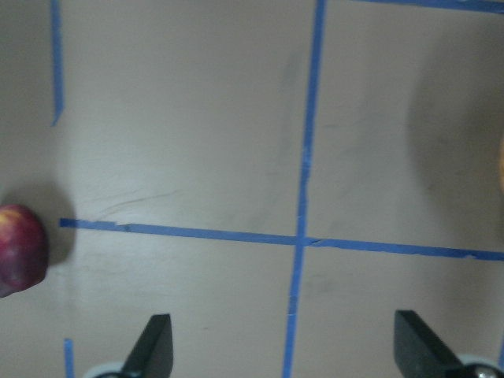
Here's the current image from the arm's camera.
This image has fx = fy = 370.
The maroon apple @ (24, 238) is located 290 mm from the end effector's fingertips.
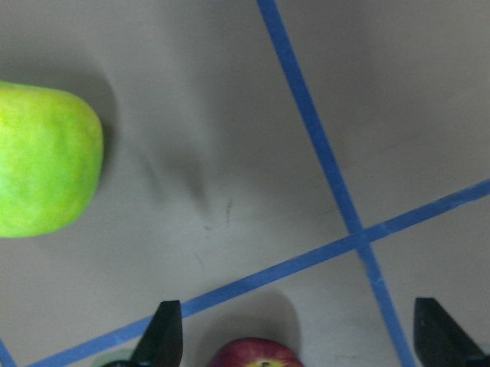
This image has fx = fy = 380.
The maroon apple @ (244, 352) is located 107 mm from the end effector's fingertips.
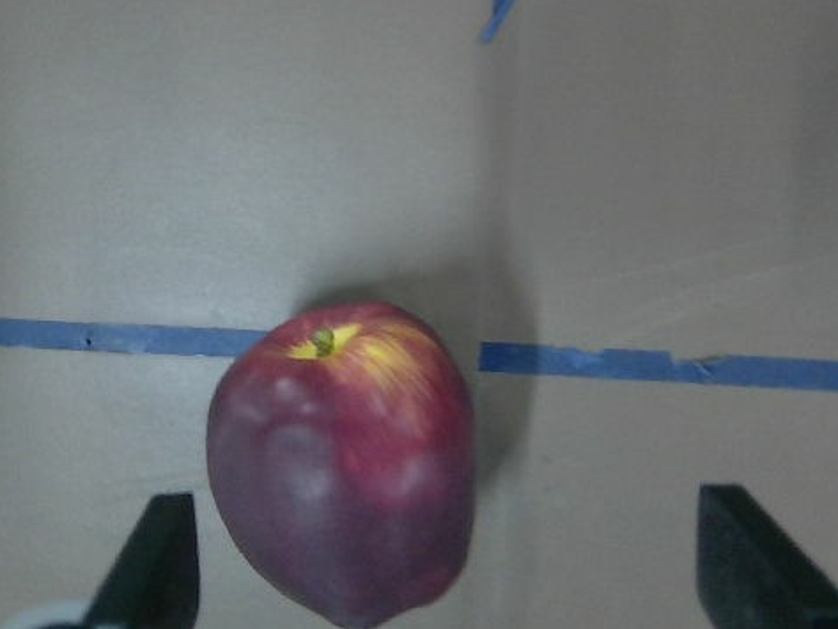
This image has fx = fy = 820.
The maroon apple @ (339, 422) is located 57 mm from the end effector's fingertips.
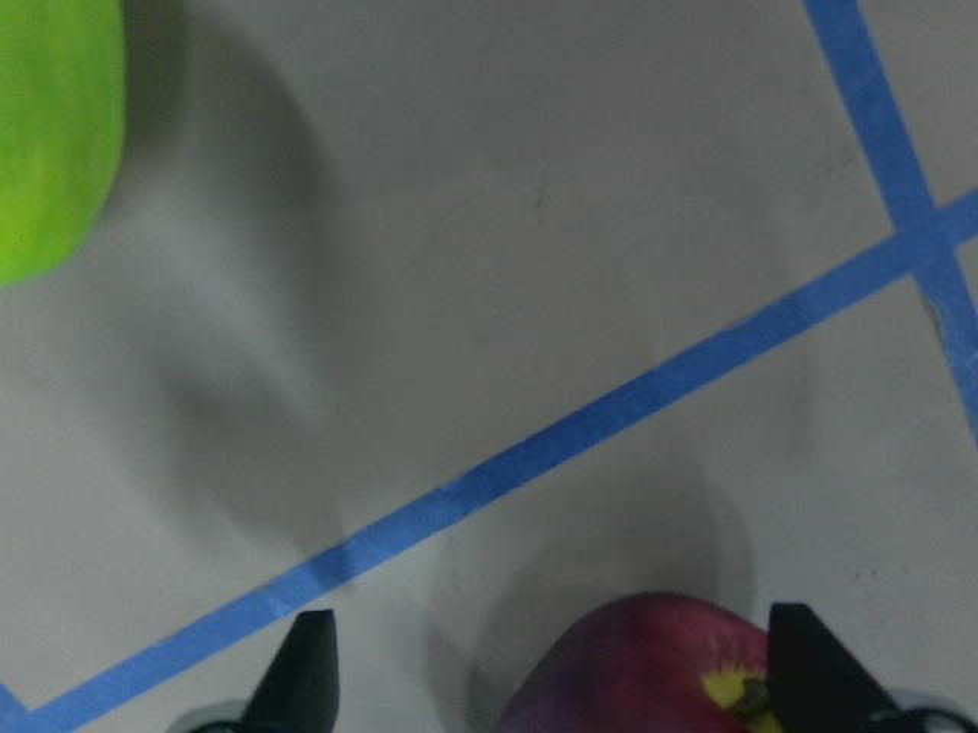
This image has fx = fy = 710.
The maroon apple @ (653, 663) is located 24 mm from the end effector's fingertips.
